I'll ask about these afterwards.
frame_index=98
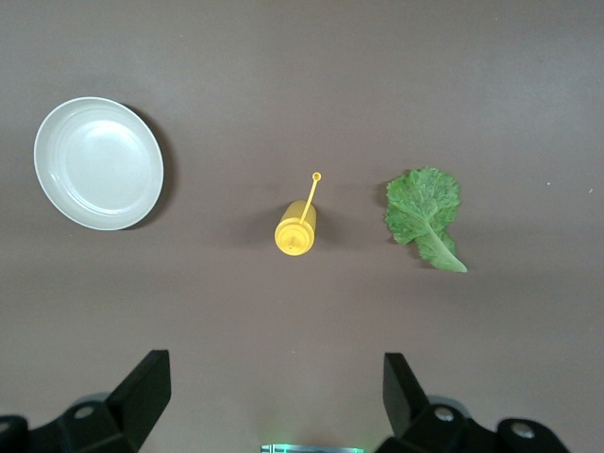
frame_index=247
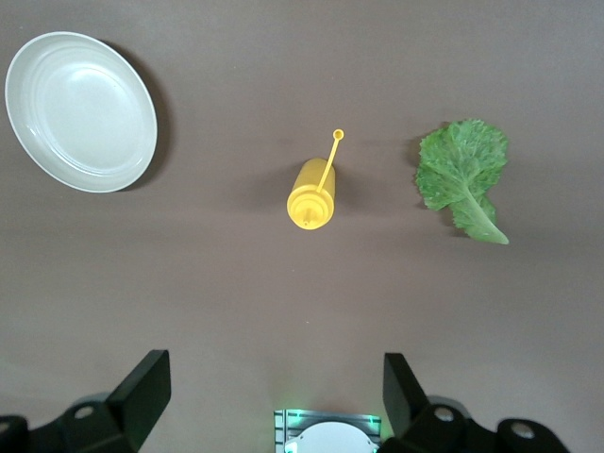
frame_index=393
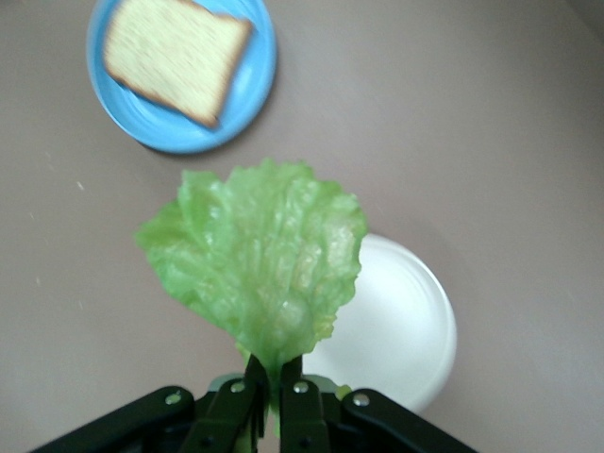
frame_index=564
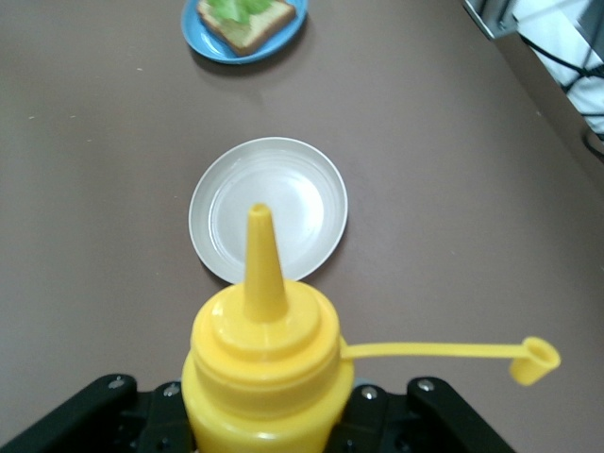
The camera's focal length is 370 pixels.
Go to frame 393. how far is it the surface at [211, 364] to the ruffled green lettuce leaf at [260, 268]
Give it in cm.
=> 33.1cm
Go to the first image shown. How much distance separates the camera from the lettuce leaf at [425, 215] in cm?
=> 54.2cm
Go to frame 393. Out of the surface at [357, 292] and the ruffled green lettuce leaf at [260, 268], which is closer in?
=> the ruffled green lettuce leaf at [260, 268]
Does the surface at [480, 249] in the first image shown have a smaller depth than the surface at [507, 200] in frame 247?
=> no
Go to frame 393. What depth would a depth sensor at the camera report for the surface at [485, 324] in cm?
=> 38.1cm
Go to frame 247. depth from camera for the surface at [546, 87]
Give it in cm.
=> 43.3cm
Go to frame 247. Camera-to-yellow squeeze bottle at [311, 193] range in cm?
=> 35.3cm
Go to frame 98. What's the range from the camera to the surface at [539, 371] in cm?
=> 62.2cm
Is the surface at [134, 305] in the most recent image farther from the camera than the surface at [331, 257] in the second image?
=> no
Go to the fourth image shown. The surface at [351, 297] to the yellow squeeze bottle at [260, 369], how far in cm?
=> 34.4cm
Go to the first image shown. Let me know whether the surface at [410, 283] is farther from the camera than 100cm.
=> no
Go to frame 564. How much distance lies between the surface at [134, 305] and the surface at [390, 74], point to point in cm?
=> 46.5cm
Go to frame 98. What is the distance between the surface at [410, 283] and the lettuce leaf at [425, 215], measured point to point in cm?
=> 12.1cm
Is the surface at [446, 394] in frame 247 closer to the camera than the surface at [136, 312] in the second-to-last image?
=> no
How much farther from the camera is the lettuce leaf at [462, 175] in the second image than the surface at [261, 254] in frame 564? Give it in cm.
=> 36.5cm
